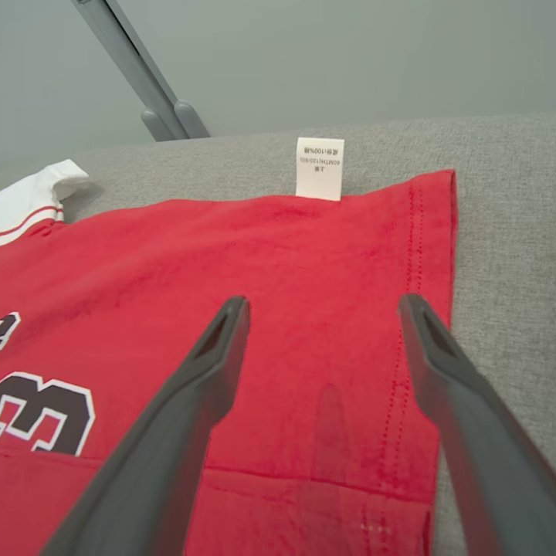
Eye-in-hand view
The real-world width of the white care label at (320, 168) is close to 2.3 centimetres.
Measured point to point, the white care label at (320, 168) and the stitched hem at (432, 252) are 7.3 centimetres apart.
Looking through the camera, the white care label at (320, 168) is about 19.3 centimetres away.
